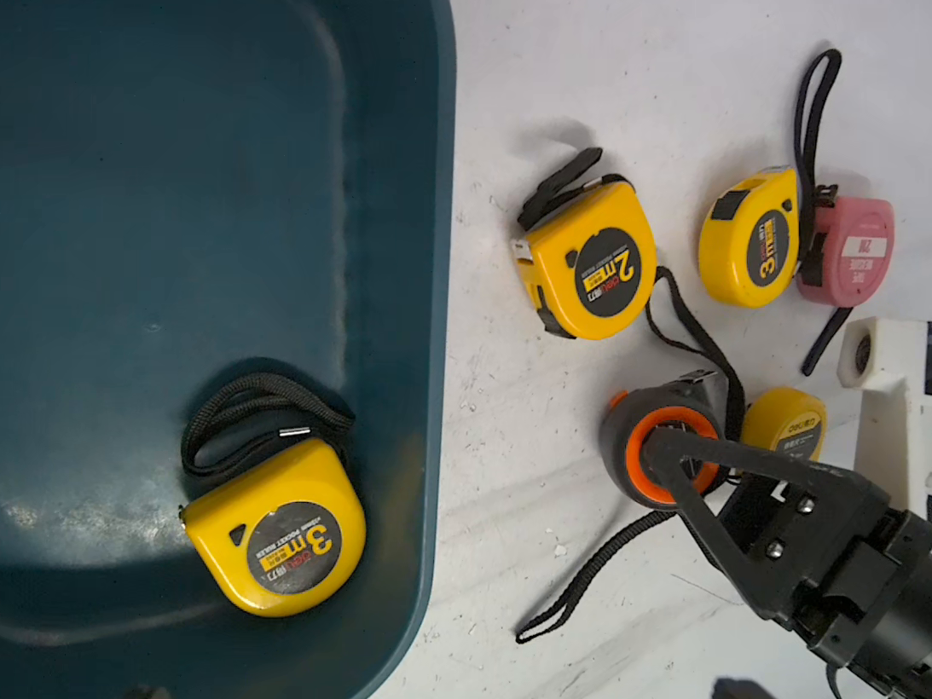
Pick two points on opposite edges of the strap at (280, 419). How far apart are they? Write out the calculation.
True size ≈ 5.7 cm
Edges: (182, 437), (337, 409)
Apparent size = √((337 - 182)² + (437 - 409)²) = 158 px
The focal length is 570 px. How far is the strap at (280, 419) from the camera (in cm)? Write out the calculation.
Depth = focal length × true size / apparent size = 570 × 5.7 / 158 = 20.6 cm
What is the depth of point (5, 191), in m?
0.171
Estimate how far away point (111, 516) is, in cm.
21.0
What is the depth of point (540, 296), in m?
0.246
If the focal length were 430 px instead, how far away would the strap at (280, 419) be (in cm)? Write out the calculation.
Depth = focal length × true size / apparent size = 430 × 5.7 / 158 = 15.5 cm
